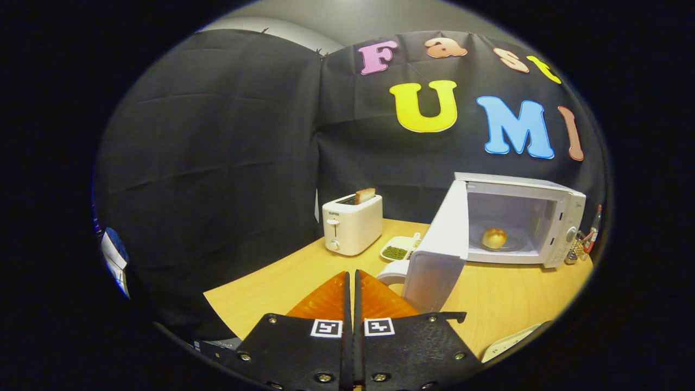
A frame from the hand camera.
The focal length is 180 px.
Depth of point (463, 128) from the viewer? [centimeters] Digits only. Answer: 56
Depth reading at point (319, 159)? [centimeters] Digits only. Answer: 92
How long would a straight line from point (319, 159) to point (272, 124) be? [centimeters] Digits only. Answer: 34
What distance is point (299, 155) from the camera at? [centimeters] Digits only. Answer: 80
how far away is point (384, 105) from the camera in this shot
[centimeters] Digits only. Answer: 70
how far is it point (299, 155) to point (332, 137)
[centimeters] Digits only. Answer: 20
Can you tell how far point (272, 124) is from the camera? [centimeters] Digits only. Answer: 65
